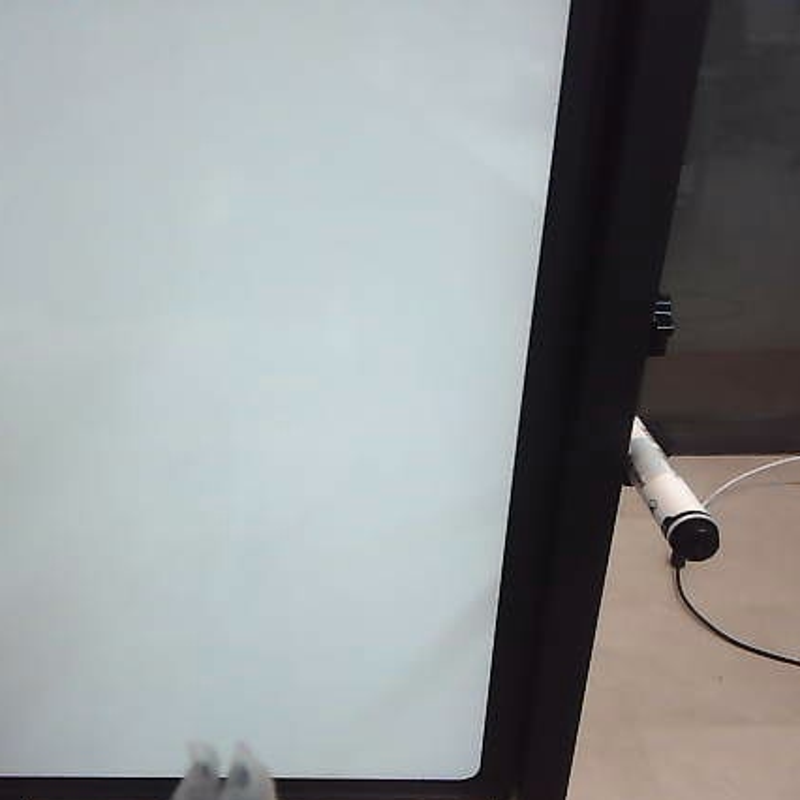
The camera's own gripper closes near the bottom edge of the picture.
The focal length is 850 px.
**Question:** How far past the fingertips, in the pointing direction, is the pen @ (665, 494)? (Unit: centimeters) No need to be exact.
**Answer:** 18

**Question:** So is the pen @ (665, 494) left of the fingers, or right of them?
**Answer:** right

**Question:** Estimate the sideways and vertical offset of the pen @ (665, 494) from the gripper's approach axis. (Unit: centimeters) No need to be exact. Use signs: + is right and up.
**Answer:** (13, -9)

